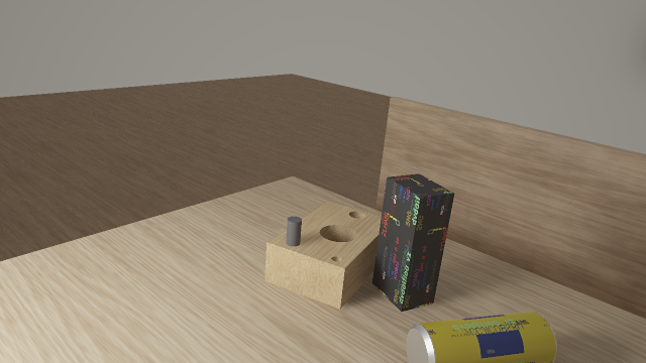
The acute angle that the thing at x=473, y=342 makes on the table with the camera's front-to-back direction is 73 deg.
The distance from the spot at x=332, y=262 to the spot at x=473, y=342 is 169 mm.
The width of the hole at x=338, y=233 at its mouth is 46 mm.
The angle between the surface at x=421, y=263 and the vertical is 0 deg.
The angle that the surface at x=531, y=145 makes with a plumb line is 0 deg.
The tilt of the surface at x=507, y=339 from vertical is 49 deg.
